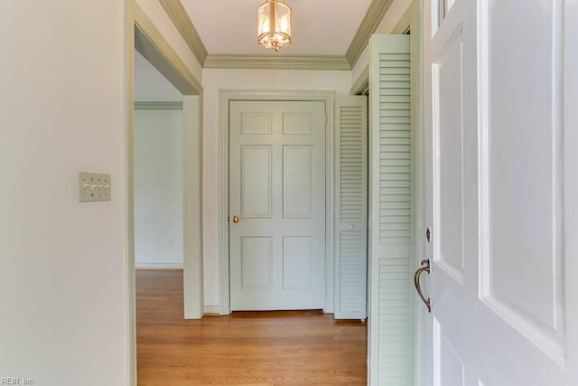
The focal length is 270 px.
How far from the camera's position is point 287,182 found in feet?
8.87

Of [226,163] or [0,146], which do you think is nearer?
[0,146]

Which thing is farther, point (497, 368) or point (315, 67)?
point (315, 67)

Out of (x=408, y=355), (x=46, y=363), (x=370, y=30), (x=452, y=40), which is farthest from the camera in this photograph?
(x=370, y=30)

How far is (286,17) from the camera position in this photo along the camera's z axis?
152 centimetres

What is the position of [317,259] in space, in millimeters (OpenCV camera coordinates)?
(289, 680, 2736)

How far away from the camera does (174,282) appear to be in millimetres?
3557

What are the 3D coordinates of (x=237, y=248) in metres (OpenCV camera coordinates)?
(-0.51, 0.55, 2.69)

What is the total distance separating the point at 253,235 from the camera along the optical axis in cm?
270

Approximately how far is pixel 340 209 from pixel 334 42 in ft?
4.90

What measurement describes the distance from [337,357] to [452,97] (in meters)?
1.94

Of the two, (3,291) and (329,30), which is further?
(329,30)

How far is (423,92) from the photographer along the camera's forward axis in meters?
1.03

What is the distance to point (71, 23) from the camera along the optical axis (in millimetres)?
1004

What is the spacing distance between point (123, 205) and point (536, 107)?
153 cm

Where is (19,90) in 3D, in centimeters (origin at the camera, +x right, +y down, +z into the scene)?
(-81, -31, 81)

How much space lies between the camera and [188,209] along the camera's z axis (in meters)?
2.52

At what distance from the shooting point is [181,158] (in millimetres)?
4113

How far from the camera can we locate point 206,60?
8.49 feet

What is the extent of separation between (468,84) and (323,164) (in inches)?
80.2

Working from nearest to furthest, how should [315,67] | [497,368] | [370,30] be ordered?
[497,368], [370,30], [315,67]

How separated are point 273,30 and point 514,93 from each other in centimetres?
134

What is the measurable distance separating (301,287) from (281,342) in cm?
64
